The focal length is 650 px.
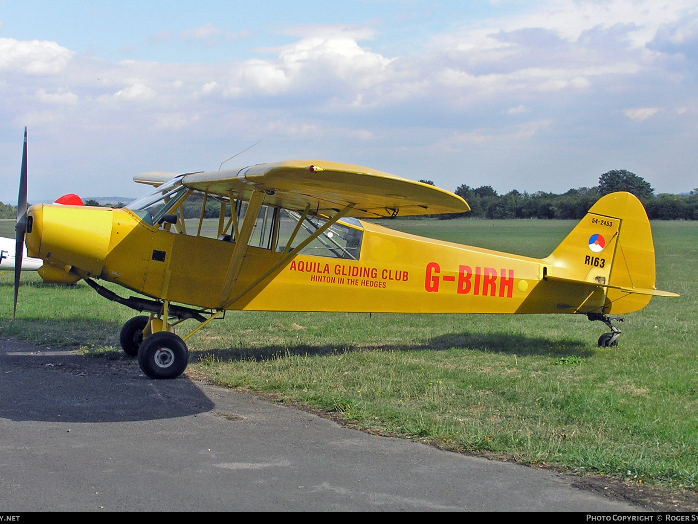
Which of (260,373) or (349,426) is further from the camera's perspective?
(260,373)

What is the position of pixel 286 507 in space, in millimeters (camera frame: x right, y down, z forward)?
(-380, 1484, 3921)

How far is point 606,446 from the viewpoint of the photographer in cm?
511

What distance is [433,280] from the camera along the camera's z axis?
355 inches

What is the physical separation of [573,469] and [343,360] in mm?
4142

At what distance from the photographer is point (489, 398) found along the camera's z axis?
660cm

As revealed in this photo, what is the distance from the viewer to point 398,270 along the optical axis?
347 inches

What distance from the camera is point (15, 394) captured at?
656cm

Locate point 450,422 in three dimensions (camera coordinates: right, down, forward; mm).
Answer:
(910, 1431, 5803)

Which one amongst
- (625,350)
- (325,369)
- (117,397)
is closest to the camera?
(117,397)

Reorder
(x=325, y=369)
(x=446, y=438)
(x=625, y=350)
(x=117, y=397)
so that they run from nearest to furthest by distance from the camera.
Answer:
(x=446, y=438) → (x=117, y=397) → (x=325, y=369) → (x=625, y=350)

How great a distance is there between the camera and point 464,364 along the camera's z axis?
27.8ft

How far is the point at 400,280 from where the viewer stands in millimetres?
8832

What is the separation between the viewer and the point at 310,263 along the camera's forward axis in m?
8.46

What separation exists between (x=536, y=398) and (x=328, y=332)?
4.85 metres

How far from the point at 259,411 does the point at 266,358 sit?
7.76 feet

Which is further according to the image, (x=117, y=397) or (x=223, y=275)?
(x=223, y=275)

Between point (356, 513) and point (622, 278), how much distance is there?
722 cm

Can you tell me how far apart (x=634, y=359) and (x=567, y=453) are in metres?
4.34

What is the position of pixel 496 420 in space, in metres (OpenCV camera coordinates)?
(1.34, 1.44, 5.89)

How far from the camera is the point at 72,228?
7.22m

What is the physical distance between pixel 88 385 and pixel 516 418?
4.49 metres

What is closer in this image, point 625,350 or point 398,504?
point 398,504
